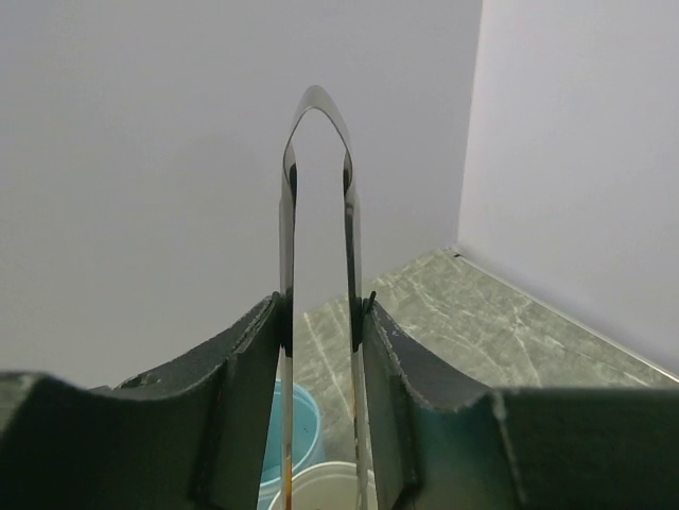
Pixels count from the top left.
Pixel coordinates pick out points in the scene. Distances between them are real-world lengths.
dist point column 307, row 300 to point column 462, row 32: 50 centimetres
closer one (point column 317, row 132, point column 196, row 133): point column 196, row 133
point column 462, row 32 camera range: 66 centimetres
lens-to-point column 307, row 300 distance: 72 centimetres
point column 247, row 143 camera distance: 54 centimetres
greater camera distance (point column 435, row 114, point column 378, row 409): point column 435, row 114
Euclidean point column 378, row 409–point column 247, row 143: 50 centimetres
